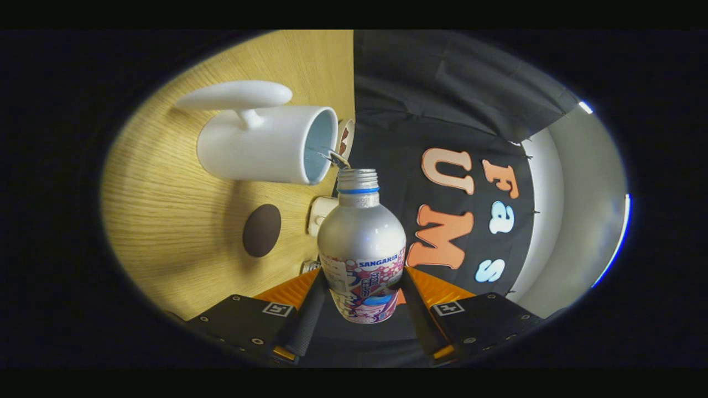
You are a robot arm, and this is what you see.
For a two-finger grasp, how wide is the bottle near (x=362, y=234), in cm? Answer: I'd put it at 5.7 centimetres.
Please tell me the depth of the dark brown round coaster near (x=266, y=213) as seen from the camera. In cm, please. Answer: 23.2 centimetres from the camera.
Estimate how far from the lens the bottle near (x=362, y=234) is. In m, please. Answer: It's roughly 0.104 metres from the lens.
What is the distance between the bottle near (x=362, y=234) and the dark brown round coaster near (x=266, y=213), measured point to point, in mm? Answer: Approximately 184 millimetres.
